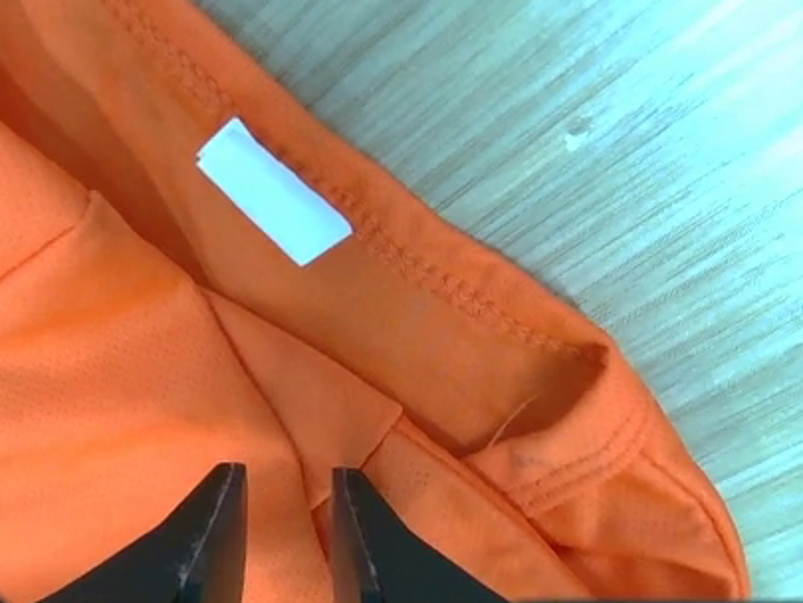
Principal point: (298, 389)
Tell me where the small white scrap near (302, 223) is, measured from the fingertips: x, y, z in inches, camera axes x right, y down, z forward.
(0.1, -1.9, -0.3)
